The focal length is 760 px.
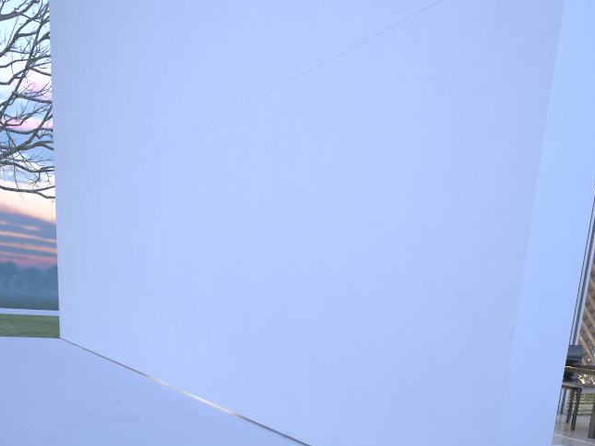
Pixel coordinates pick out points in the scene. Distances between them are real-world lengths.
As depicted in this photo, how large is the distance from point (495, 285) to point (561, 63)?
0.50m

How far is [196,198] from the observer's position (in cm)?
456

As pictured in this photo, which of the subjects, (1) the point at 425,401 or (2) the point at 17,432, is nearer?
(1) the point at 425,401

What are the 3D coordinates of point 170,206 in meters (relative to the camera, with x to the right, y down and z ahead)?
(-0.76, -0.09, 5.00)

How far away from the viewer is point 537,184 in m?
2.10

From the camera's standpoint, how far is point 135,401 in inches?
161

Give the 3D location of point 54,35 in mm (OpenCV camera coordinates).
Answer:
(-2412, -1696, 8908)

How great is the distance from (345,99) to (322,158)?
22 centimetres

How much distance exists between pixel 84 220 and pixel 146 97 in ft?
7.44

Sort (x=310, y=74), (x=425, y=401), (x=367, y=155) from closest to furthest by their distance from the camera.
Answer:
1. (x=425, y=401)
2. (x=367, y=155)
3. (x=310, y=74)

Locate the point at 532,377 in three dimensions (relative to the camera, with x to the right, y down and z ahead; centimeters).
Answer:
(64, 39, 210)

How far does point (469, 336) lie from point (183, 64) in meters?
3.06

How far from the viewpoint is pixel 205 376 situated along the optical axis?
4.27m

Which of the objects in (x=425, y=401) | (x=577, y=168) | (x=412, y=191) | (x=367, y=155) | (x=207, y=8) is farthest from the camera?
(x=207, y=8)

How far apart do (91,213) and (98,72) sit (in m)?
1.06

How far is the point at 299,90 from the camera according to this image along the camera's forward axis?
3.44 meters

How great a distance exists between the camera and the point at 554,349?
2131 millimetres

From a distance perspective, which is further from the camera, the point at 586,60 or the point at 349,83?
the point at 349,83

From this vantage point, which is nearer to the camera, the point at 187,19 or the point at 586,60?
the point at 586,60

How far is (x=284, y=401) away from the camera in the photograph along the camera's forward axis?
331cm

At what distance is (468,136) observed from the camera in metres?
2.39

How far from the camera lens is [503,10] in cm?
234

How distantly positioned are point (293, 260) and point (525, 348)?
142 cm
